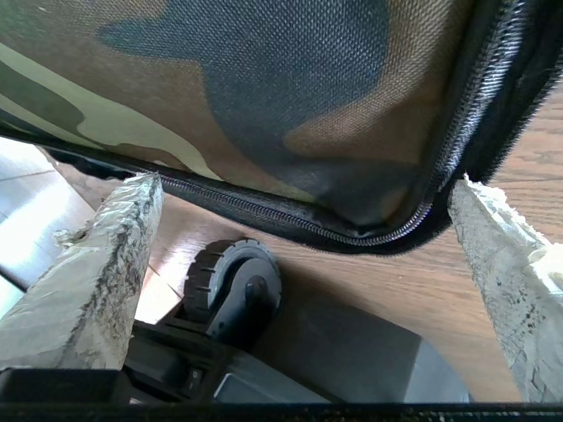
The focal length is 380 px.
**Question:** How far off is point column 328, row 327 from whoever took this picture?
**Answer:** 46.2 cm

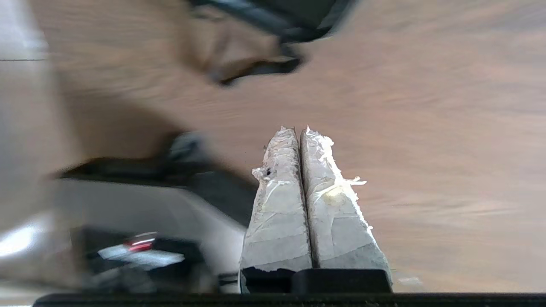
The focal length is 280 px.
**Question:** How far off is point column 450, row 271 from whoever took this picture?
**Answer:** 64.9 cm

